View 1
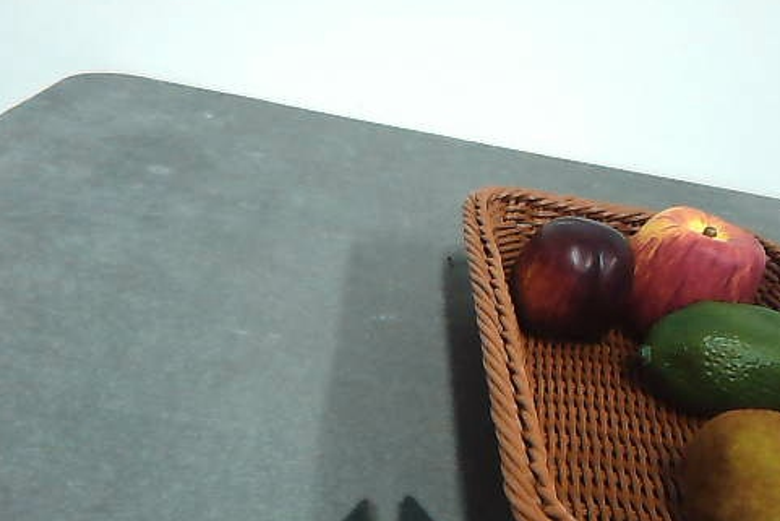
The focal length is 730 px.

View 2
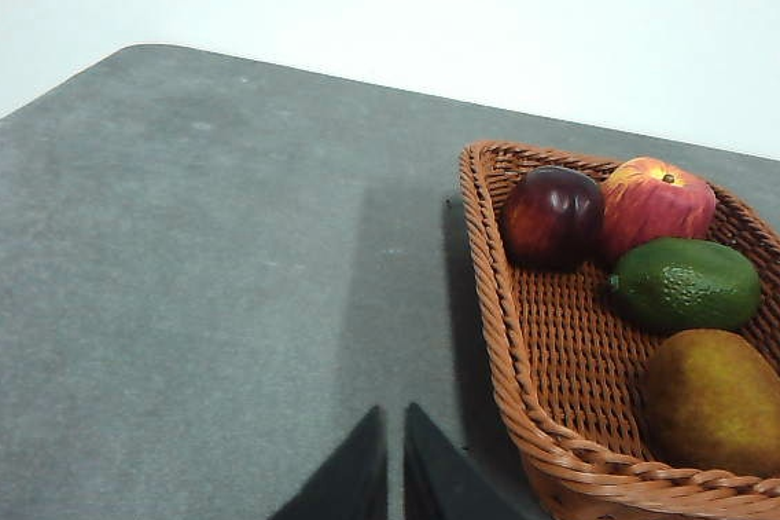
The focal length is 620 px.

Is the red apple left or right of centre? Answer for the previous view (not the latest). right
